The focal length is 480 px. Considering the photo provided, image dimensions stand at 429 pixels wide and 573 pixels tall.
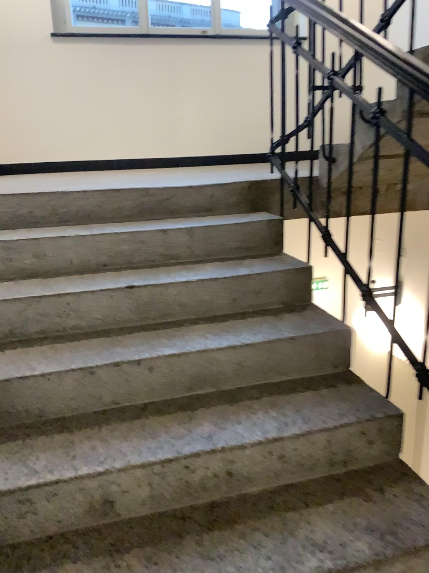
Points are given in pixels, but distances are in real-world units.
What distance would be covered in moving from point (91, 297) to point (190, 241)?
517 mm

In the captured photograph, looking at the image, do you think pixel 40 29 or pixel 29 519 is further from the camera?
pixel 40 29

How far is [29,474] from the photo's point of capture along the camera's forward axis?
117 cm

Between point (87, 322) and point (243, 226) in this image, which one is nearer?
point (87, 322)

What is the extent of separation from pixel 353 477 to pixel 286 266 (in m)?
0.82

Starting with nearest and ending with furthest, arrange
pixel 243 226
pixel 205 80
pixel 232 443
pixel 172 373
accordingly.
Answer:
pixel 232 443 < pixel 172 373 < pixel 243 226 < pixel 205 80

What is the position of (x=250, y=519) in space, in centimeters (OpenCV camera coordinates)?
(9, 60, 119)

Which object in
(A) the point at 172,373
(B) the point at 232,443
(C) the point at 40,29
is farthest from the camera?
(C) the point at 40,29

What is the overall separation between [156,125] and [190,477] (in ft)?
11.8

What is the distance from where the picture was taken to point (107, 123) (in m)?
4.18

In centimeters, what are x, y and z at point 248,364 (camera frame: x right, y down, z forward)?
(11, 28, 156)

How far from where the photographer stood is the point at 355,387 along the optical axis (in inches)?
60.2

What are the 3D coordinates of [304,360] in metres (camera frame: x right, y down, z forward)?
(0.30, 0.27, 1.61)

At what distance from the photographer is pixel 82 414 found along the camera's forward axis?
1439 mm

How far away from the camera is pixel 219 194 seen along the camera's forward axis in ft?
7.55

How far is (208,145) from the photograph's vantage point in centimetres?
441

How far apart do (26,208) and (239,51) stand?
2.98 meters

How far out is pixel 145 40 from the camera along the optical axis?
13.3ft

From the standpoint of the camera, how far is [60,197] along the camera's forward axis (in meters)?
2.17

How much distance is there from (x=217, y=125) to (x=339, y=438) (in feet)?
11.8

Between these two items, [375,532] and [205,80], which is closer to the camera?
[375,532]

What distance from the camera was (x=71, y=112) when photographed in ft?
13.4

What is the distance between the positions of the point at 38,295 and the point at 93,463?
0.69 meters
